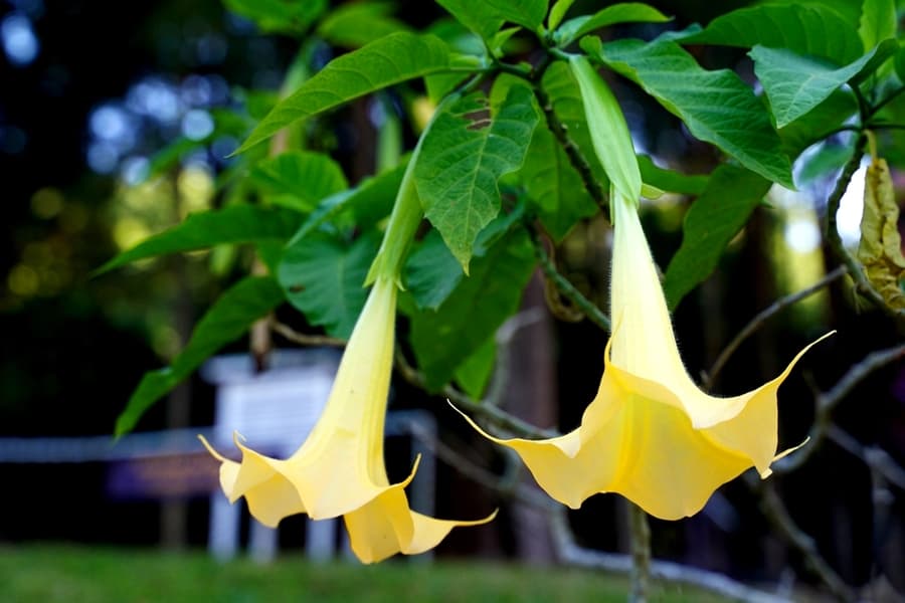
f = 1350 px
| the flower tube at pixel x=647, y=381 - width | 18.1 centimetres. |
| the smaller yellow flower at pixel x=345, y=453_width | 17.5 centimetres. |
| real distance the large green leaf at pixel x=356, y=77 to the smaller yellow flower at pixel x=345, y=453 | 23.5 centimetres. |
